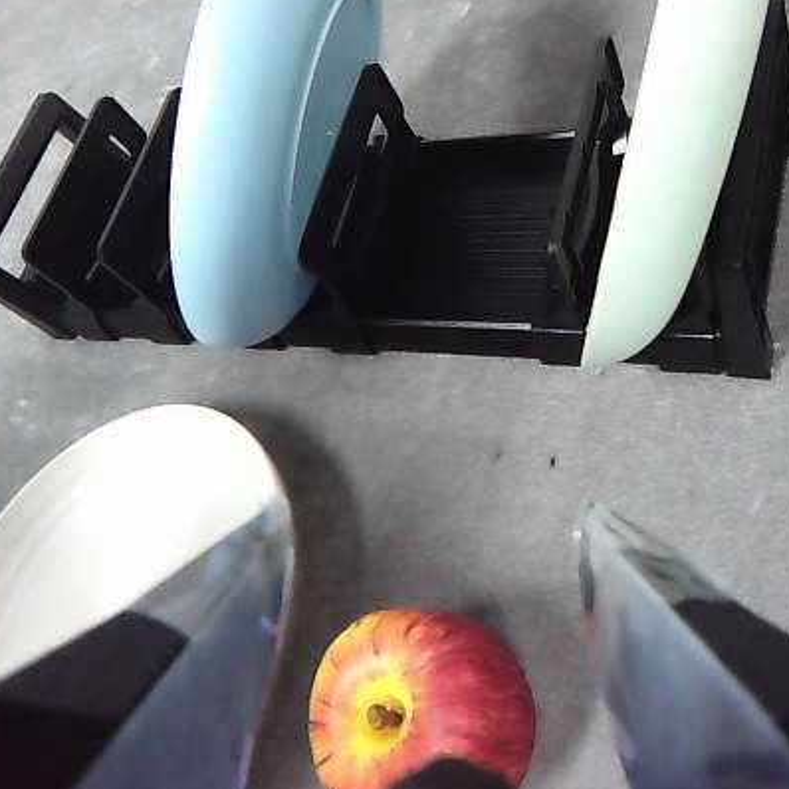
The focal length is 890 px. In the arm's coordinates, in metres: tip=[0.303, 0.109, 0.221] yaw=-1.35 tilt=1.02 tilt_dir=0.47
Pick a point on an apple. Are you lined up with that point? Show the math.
Apple: at (417, 686)
Where the gripper would land if it went straight down: (667, 774)
Error right in the picture ≈ -0.063 m
Error up in the picture ≈ 0.017 m
Picture right, in the arm's axes = (cos(yaw), sin(yaw)) = (cos(-1.35), sin(-1.35)) = (0.219, -0.976)
Picture up, in the arm's axes = (-sin(yaw), cos(yaw)) = (0.976, 0.219)
Move = error right · picture right + error up · picture up = -0.063 · (0.219, -0.976) + 0.017 · (0.976, 0.219) = (0.003, 0.065) m
New position = tip + move = (0.303, 0.109) + (0.003, 0.065) = (0.306, 0.174) m
Length of the move = √(0.003² + 0.065²) = 0.065 m
Lined up (within 0.02 m)? 0.065 ≥ 0.02, so no
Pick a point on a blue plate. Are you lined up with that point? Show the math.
Blue plate: at (286, 36)
Where the gripper would land if it went straight down: (667, 774)
Error right in the picture ≈ -0.068 m
Error up in the picture ≈ 0.197 m
Picture right, in the arm's axes = (cos(yaw), sin(yaw)) = (cos(-1.35), sin(-1.35)) = (0.219, -0.976)
Picture up, in the arm's axes = (-sin(yaw), cos(yaw)) = (0.976, 0.219)
Move = error right · picture right + error up · picture up = -0.068 · (0.219, -0.976) + 0.197 · (0.976, 0.219) = (0.177, 0.110) m
New position = tip + move = (0.303, 0.109) + (0.177, 0.110) = (0.480, 0.219) m
Length of the move = √(0.177² + 0.110²) = 0.208 m
Lined up (within 0.02 m)? 0.208 ≥ 0.02, so no
